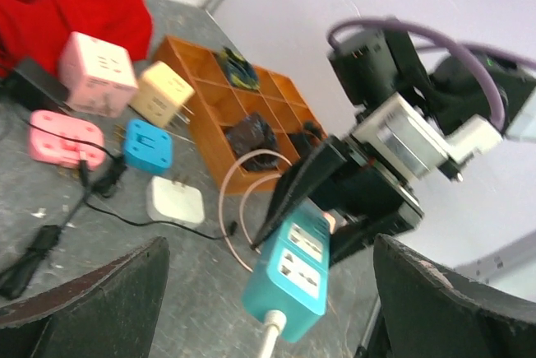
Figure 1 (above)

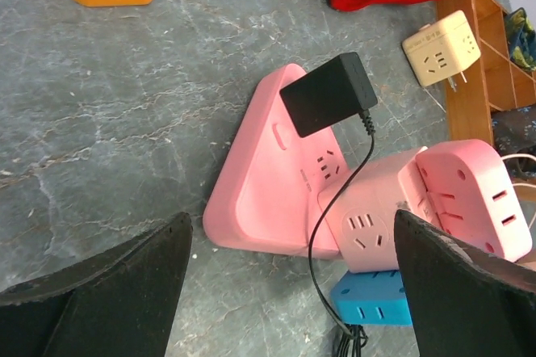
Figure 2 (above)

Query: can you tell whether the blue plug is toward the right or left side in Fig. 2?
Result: right
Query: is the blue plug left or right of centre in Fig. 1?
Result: left
